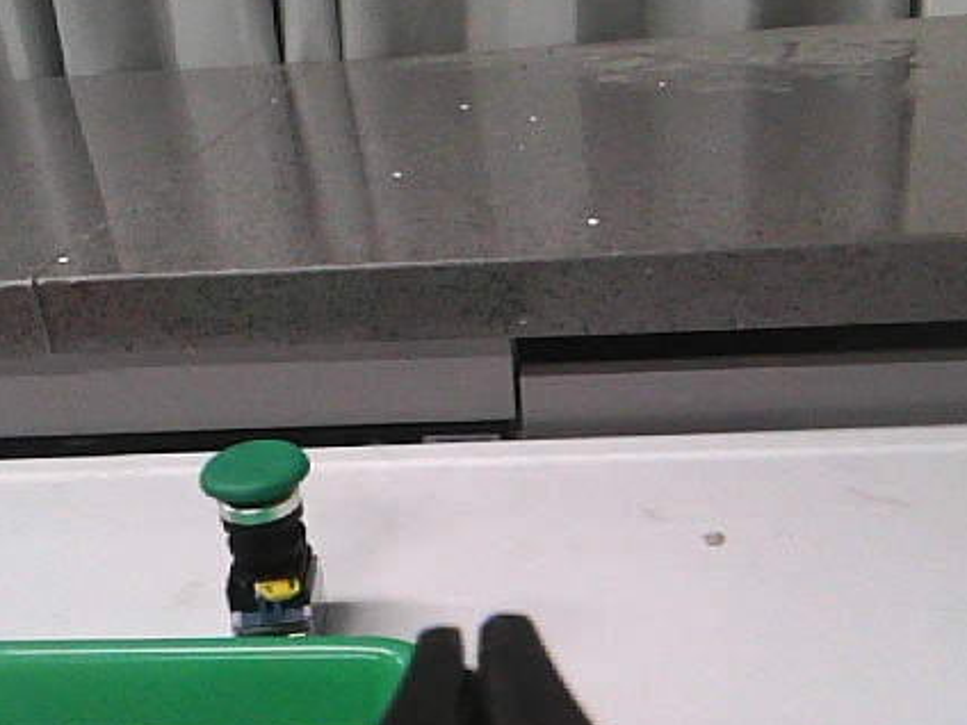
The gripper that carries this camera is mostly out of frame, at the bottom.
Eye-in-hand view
1. I need to center on the green button at 252,473. Shift left or right?
left
2. Suppose you drive the end effector forward by 0.1 m. Would you still come up short of the green button at 252,473?
Yep.
